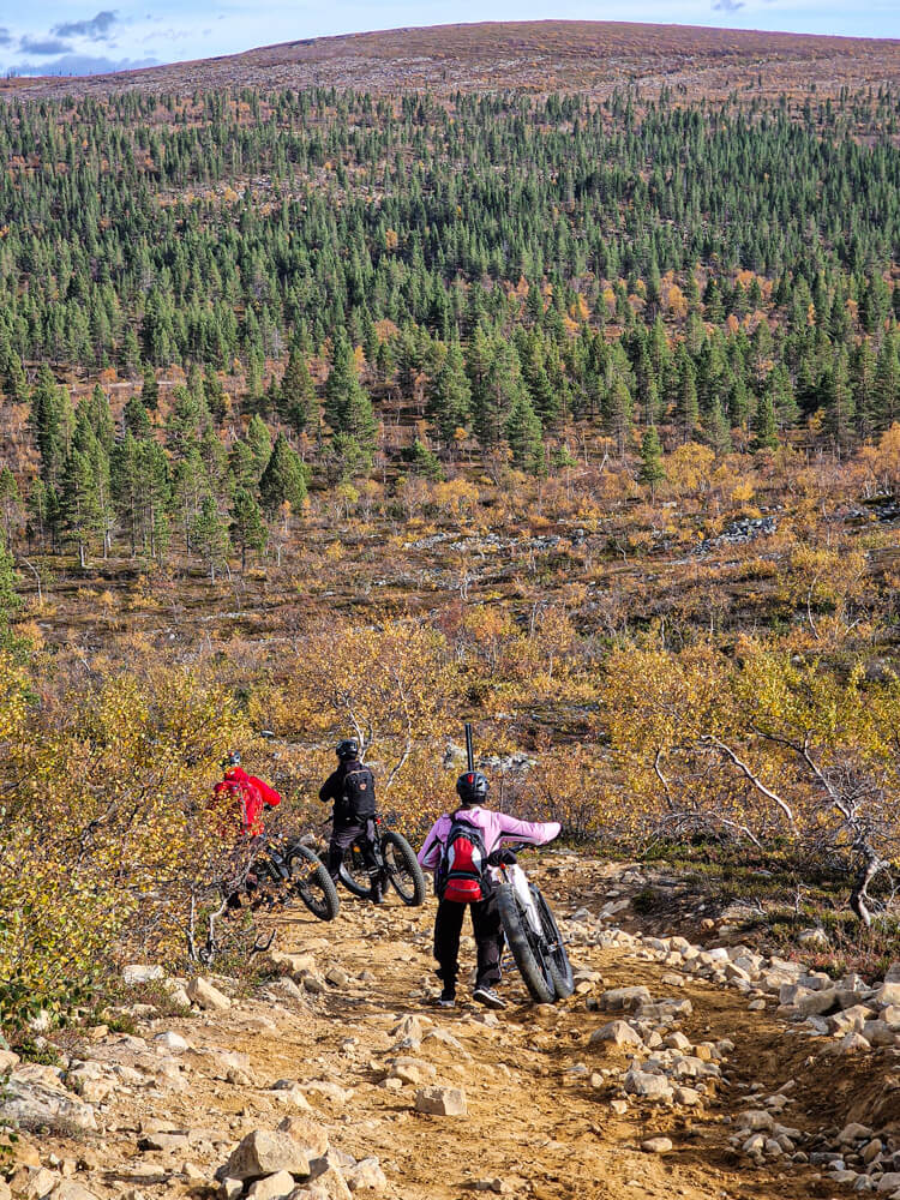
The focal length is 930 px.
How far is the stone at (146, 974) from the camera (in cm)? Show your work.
Opposite edges: (121, 977), (163, 970)
Actual span ≈ 37.0 cm
Apparent span = √((163 - 121)² + (977 - 970)²) = 43 px
Depth = focal length × actual span / apparent span = 930 × 37.0 / 43 = 800.2 cm
